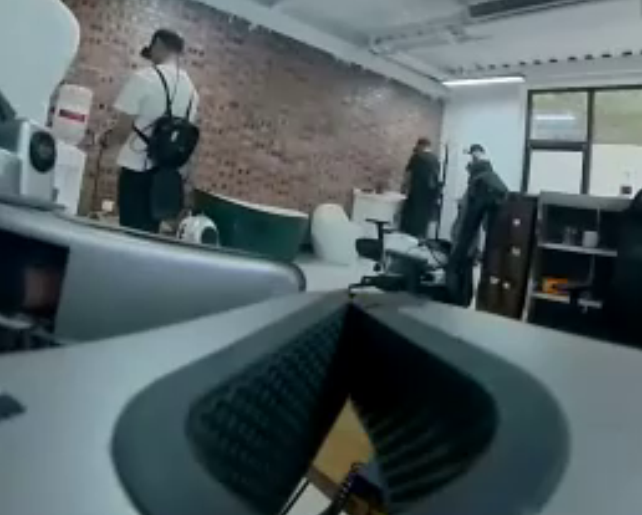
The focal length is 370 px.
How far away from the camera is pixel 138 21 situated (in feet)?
8.984

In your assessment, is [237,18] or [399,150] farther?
[399,150]

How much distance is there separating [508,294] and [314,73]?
317.4cm

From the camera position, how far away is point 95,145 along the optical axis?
2950mm

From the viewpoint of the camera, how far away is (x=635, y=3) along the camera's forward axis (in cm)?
175.5

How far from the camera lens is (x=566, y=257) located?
2.140 metres

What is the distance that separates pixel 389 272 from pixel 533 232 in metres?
0.883

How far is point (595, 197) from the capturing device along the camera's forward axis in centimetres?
180.2

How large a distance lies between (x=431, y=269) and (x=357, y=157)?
9.405ft

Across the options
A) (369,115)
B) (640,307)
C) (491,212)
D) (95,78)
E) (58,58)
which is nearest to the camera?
(58,58)

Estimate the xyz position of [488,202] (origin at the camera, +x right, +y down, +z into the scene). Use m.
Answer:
(0.949, -0.265, 2.036)

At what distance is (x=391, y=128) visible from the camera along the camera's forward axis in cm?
486.8

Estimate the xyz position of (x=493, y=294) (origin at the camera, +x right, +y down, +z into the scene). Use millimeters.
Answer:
(1005, 266, 2207)

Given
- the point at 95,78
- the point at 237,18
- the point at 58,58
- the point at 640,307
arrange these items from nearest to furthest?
the point at 58,58, the point at 640,307, the point at 95,78, the point at 237,18

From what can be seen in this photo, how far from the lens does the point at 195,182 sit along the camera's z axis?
358.8cm

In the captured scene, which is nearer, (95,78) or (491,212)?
(491,212)

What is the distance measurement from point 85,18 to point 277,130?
2200mm

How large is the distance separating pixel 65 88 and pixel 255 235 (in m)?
1.911

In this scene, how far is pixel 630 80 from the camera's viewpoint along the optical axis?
3456 millimetres

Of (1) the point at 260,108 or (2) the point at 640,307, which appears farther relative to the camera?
(1) the point at 260,108

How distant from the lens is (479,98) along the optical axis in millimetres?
4723

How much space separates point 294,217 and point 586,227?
246.8 cm

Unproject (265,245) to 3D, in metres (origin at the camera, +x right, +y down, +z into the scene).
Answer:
(-0.502, -0.101, 3.493)
